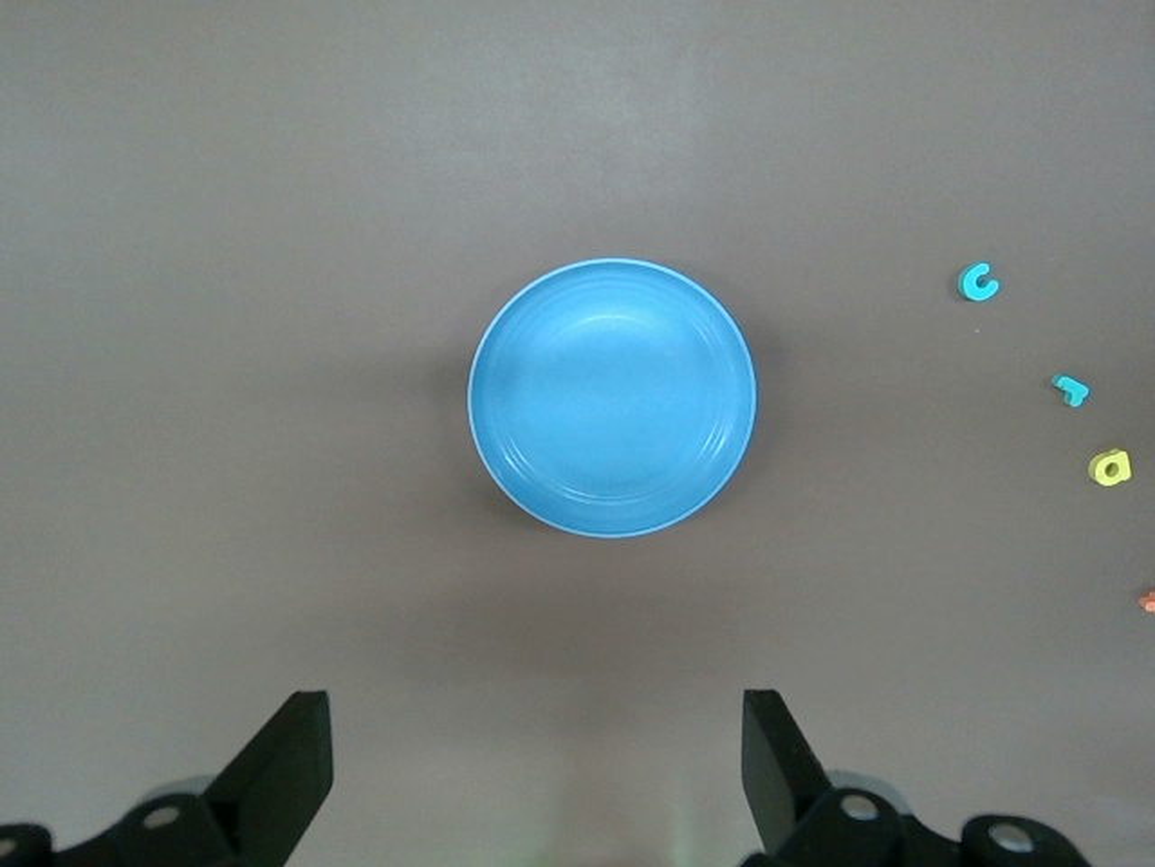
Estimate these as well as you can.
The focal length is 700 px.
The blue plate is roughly 19.5 cm across.
